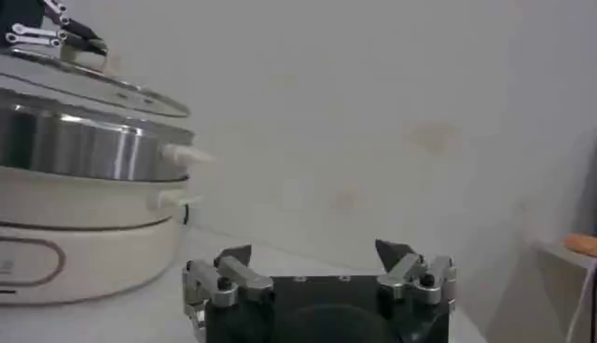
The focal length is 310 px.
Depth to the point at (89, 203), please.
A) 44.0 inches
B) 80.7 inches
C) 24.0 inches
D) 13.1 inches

D

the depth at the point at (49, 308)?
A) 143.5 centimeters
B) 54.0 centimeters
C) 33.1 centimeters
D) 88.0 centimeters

C

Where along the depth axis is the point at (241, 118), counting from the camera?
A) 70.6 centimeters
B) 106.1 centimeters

A

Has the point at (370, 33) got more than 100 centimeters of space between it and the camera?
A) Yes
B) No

B

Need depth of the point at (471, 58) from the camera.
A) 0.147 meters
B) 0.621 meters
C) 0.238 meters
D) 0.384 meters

B

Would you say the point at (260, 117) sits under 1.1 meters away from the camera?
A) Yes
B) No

A

